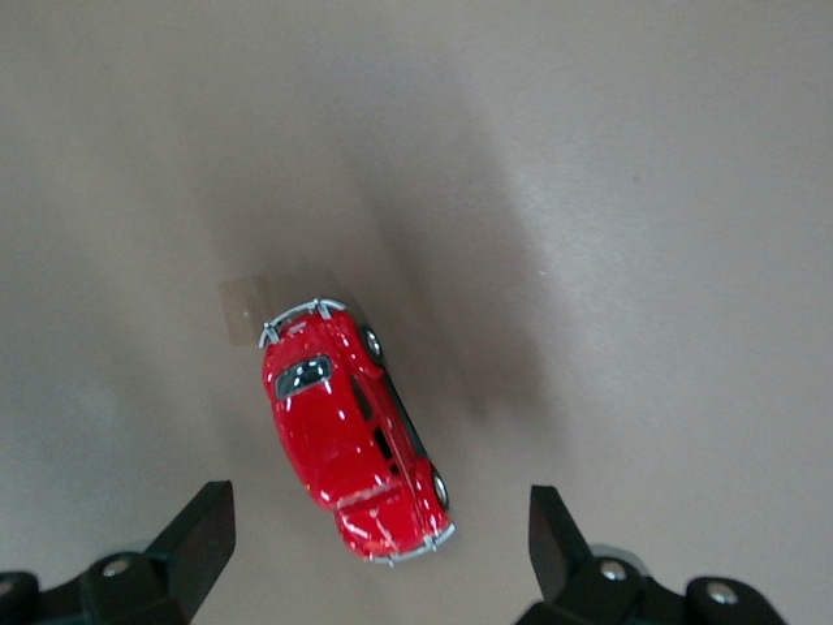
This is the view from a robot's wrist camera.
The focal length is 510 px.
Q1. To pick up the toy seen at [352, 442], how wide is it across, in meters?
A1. 0.047 meters

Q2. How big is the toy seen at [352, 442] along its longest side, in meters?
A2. 0.110 meters

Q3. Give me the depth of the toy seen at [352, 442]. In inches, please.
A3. 7.1 inches

